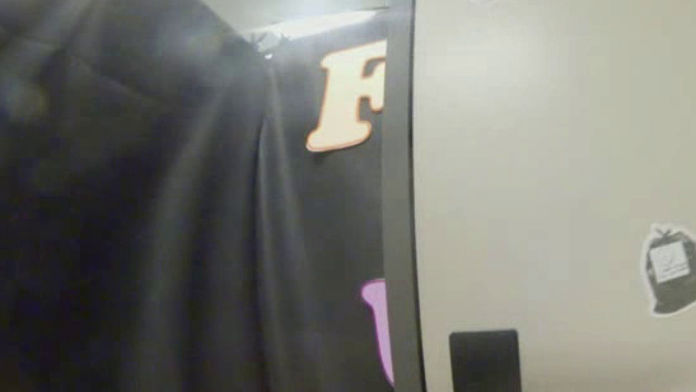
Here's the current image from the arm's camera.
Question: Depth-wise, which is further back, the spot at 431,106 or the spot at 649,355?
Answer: spot at 431,106

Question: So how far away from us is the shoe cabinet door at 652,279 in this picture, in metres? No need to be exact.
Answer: 0.15

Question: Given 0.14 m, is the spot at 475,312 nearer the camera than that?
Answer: No.

